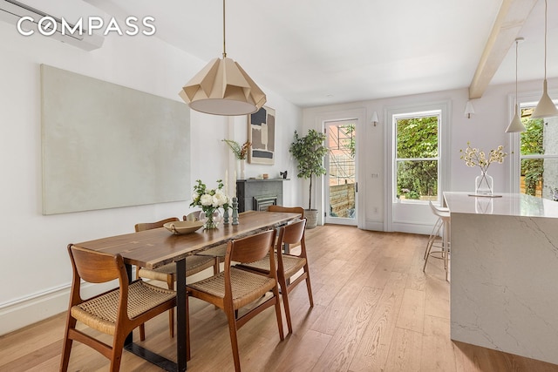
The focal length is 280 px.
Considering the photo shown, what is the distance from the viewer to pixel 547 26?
2.84m

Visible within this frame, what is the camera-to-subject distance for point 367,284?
116 inches

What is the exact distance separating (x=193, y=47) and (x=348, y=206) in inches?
175

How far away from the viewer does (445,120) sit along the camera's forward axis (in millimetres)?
5074

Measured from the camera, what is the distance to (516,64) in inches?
152

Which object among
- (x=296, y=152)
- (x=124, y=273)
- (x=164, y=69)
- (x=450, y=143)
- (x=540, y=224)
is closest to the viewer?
(x=124, y=273)

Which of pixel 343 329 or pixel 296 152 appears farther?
pixel 296 152

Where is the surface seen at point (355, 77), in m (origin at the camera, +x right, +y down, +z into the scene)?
(1.20, -1.71, 4.38)

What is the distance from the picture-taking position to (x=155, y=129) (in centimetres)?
305

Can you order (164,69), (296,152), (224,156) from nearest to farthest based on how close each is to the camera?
(164,69)
(224,156)
(296,152)

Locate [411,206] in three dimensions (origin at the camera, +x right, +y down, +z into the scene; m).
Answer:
(2.60, 0.39, 5.48)

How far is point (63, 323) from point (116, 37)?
8.53 feet

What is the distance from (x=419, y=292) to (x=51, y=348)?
3.05 m

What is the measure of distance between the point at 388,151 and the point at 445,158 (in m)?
1.01

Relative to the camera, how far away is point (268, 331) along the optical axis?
2.07m

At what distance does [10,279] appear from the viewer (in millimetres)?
2078

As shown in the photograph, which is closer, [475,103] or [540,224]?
[540,224]

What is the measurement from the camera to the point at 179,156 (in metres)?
3.34

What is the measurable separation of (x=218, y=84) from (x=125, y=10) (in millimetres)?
1620

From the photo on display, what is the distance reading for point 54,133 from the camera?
7.41 feet

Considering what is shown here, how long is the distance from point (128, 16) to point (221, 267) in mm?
2768

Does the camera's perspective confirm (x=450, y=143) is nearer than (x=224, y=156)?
No

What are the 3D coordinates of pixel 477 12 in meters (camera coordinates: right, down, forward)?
(1.85, -1.62, 2.60)
